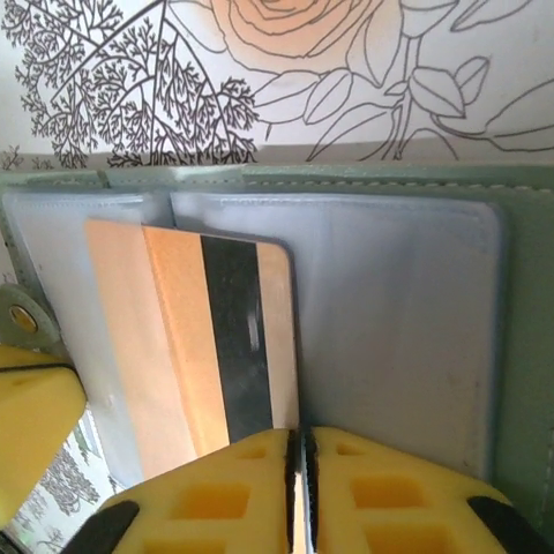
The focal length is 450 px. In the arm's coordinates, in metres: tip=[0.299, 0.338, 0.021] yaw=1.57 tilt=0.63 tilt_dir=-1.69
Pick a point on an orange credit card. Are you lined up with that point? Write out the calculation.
Orange credit card: at (188, 335)
Spot straight below the gripper: (321, 427)
Error right in the image ≈ -0.030 m
Error up in the image ≈ 0.018 m
Image right, in the arm's axes = (cos(yaw), sin(yaw)) = (cos(1.57), sin(1.57)) = (0.001, 1.000)
Image up, in the arm's axes = (-sin(yaw), cos(yaw)) = (-1.000, 0.001)
Move = error right * image right + error up * image up = -0.030 * (0.001, 1.000) + 0.018 * (-1.000, 0.001) = (-0.018, -0.030) m
New position = tip + move = (0.299, 0.338) + (-0.018, -0.030) = (0.281, 0.308) m
Length of the move = sqrt((-0.018)^2 + (-0.030)^2) = 0.035 m
Lined up (within 0.02 m)? 0.035 >= 0.02, so no
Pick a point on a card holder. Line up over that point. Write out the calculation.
Card holder: at (407, 335)
Spot straight below the gripper: (321, 427)
Error right in the image ≈ 0.020 m
Error up in the image ≈ 0.032 m
Image right, in the arm's axes = (cos(yaw), sin(yaw)) = (cos(1.57), sin(1.57)) = (0.001, 1.000)
Image up, in the arm's axes = (-sin(yaw), cos(yaw)) = (-1.000, 0.001)
Move = error right * image right + error up * image up = 0.020 * (0.001, 1.000) + 0.032 * (-1.000, 0.001) = (-0.032, 0.020) m
New position = tip + move = (0.299, 0.338) + (-0.032, 0.020) = (0.267, 0.358) m
Length of the move = sqrt((-0.032)^2 + 0.020^2) = 0.038 m
Lined up before moving (within 0.02 m)? 0.038 >= 0.02, so no
